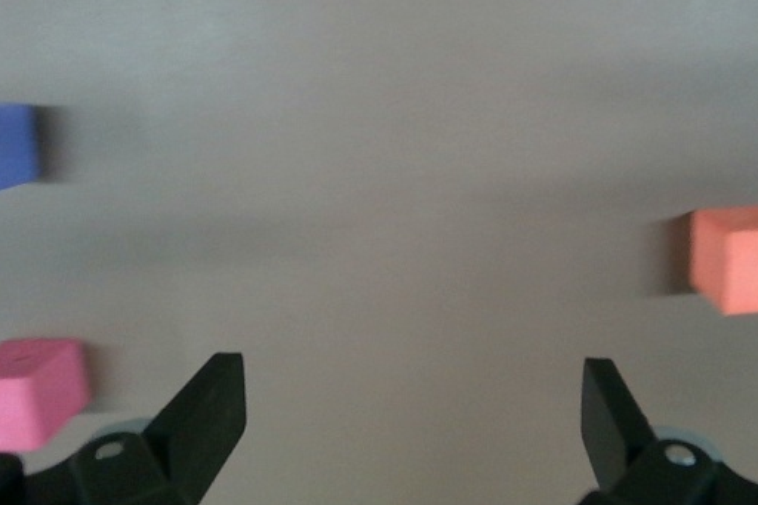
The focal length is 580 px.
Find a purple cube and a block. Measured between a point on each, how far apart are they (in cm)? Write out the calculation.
Purple cube: pixel (3, 128), depth ≈ 40.4 cm
Block: pixel (749, 265), depth ≈ 40.6 cm
Gap in the image plane ≈ 54.0 cm
Depth gap = 40.6 − 40.4 = 0.2 cm
Distance = √(gap in the image plane² + depth gap²) = √(54.0² + 0.2²) = 54.0 cm
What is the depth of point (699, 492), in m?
0.095
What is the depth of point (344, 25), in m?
0.423
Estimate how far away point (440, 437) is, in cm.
49.4
